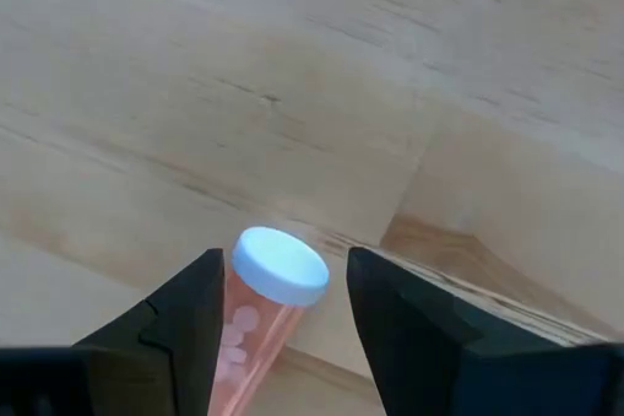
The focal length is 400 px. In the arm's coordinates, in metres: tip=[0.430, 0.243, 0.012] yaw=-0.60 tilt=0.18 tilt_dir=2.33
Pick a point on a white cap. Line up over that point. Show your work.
White cap: at (280, 265)
Where the gripper would land: (292, 261)
Error right in the picture ≈ -0.003 m
Error up in the picture ≈ -0.001 m
Picture right, in the arm's axes = (cos(yaw), sin(yaw)) = (cos(-0.60), sin(-0.60)) = (0.825, -0.565)
Picture up, in the arm's axes = (-sin(yaw), cos(yaw)) = (0.565, 0.825)
Move = error right * picture right + error up * picture up = -0.003 * (0.825, -0.565) + (-0.001) * (0.565, 0.825) = (-0.003, 0.001) m
New position = tip + move = (0.430, 0.243) + (-0.003, 0.001) = (0.427, 0.244) m
Length of the move = sqrt((-0.003)^2 + 0.001^2) = 0.003 m
Lined up before moving (within 0.02 m)? 0.003 < 0.02, so yes
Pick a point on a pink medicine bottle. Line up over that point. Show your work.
Pink medicine bottle: at (265, 306)
Where the gripper would land: (292, 261)
Error right in the picture ≈ -0.008 m
Error up in the picture ≈ -0.017 m
Picture right, in the arm's axes = (cos(yaw), sin(yaw)) = (cos(-0.60), sin(-0.60)) = (0.825, -0.565)
Picture up, in the arm's axes = (-sin(yaw), cos(yaw)) = (0.565, 0.825)
Move = error right * picture right + error up * picture up = -0.008 * (0.825, -0.565) + (-0.017) * (0.565, 0.825) = (-0.016, -0.010) m
New position = tip + move = (0.430, 0.243) + (-0.016, -0.010) = (0.414, 0.233) m
Length of the move = sqrt((-0.016)^2 + (-0.010)^2) = 0.019 m
Lined up before moving (within 0.02 m)? 0.019 < 0.02, so yes
